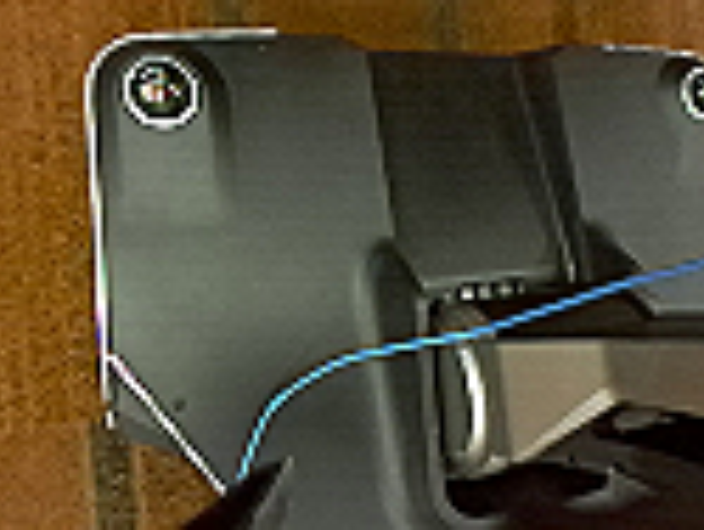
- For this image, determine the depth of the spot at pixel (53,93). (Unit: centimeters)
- I'd estimate 63.2 cm.
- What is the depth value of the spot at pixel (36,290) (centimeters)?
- It's 62.3 cm away.
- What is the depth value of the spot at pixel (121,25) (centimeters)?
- I'd estimate 65.1 cm.
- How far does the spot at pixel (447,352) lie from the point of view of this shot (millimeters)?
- 352 mm from the camera.
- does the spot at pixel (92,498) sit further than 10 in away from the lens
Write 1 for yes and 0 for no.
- 1
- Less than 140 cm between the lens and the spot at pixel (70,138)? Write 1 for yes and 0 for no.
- 1
